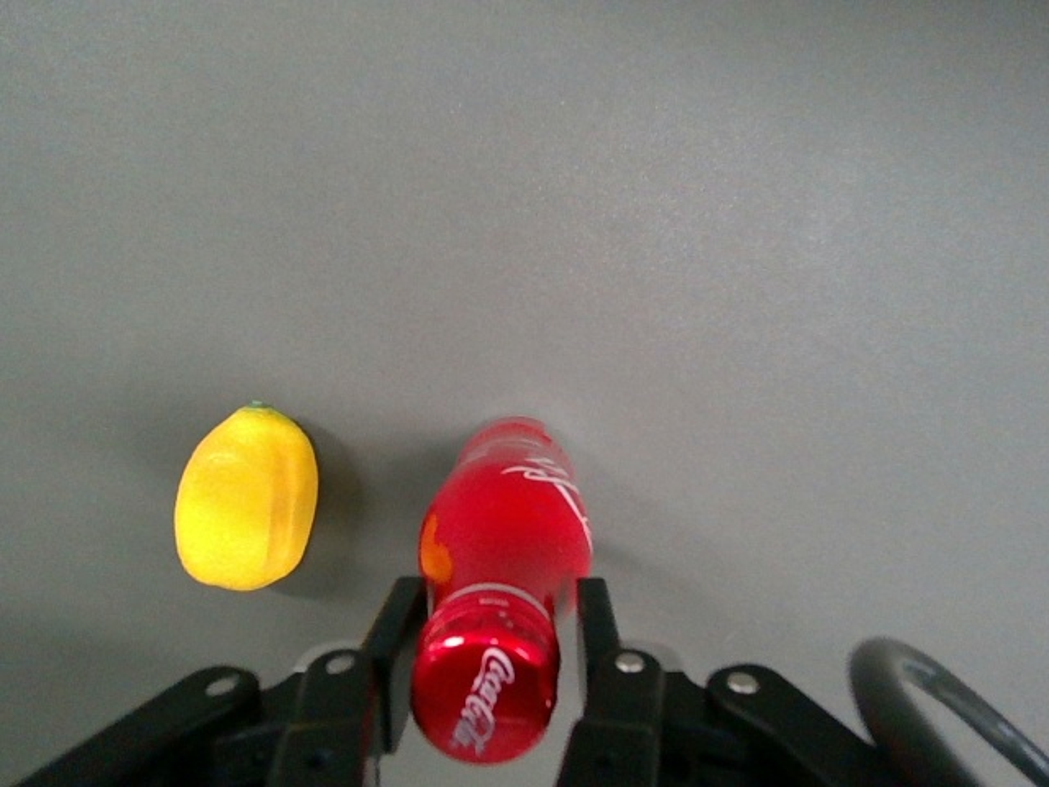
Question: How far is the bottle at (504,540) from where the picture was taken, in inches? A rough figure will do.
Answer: 6in.

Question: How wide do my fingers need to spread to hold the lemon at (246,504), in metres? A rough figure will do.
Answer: 0.05m.

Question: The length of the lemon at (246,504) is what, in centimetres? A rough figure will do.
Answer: 8cm.

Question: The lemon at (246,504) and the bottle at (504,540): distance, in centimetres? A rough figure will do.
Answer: 14cm.

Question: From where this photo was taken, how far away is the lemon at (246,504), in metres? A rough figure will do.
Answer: 0.24m.

